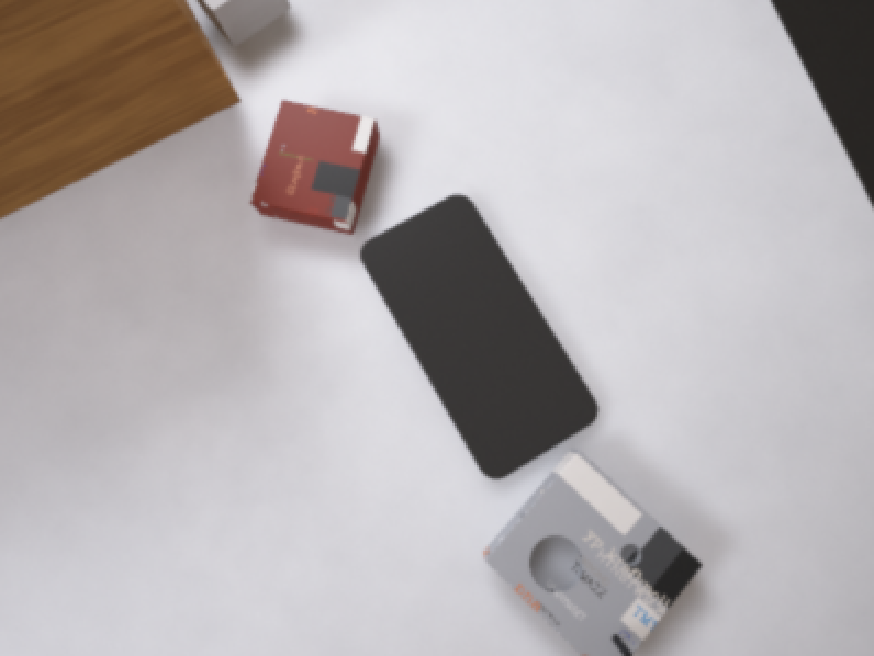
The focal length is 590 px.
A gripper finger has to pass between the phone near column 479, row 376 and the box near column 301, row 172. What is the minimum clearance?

0.010 m

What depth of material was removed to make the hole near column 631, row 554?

0.006 m

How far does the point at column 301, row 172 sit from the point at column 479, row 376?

0.158 m

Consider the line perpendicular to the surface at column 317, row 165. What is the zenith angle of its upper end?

0 deg

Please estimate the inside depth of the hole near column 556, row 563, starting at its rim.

0.009 m

